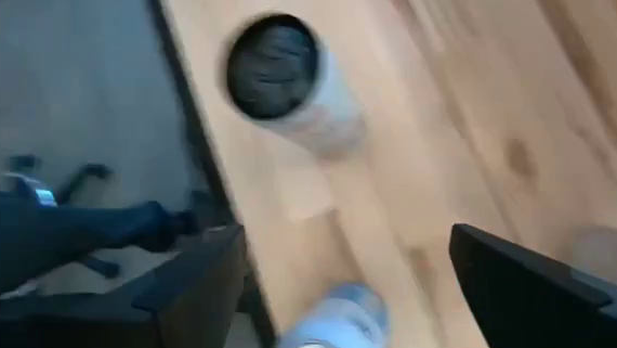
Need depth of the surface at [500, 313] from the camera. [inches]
3.1 inches

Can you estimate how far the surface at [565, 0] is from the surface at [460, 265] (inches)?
11.6 inches

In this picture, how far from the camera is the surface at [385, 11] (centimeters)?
31.9 centimeters

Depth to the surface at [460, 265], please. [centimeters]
9.8 centimeters

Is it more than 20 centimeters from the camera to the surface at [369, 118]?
yes

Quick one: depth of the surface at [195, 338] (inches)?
2.9 inches

